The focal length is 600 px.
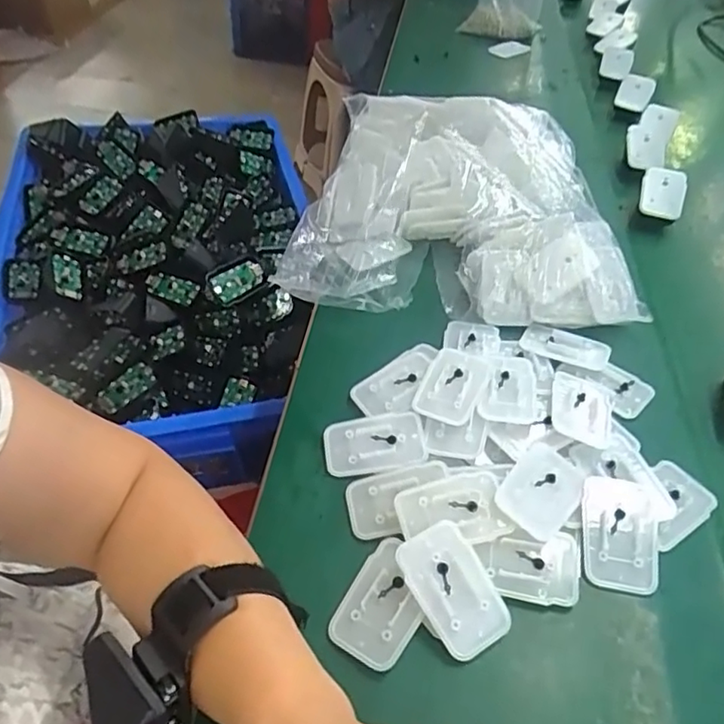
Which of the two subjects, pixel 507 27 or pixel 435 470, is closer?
pixel 435 470

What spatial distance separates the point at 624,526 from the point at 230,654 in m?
0.25

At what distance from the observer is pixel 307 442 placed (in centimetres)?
42.8

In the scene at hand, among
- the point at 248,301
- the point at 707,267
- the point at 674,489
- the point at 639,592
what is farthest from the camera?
the point at 248,301

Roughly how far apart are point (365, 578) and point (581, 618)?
0.13m

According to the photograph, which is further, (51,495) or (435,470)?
(435,470)

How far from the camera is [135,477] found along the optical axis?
0.34 m

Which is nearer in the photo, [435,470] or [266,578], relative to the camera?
[266,578]

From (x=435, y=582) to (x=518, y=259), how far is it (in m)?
0.28

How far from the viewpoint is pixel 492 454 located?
41.9cm

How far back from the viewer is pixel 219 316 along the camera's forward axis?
26.94 inches

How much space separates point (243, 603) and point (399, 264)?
1.164 feet

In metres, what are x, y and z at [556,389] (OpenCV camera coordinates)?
(0.145, 0.021, 0.450)

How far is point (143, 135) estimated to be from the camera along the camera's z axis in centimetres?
84.8

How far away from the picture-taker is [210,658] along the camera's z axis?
0.892 ft

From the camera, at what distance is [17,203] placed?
754 millimetres

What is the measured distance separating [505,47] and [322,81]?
2.274 feet

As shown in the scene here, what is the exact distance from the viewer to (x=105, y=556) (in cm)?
33.5

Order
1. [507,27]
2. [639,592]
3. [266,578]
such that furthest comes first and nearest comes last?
[507,27] > [639,592] > [266,578]

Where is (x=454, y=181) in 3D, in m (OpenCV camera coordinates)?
(0.088, -0.172, 0.576)

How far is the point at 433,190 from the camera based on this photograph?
22.69 inches

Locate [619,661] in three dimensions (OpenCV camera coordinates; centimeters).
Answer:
(14.2, 16.4, 33.2)

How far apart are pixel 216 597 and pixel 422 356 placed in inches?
9.70
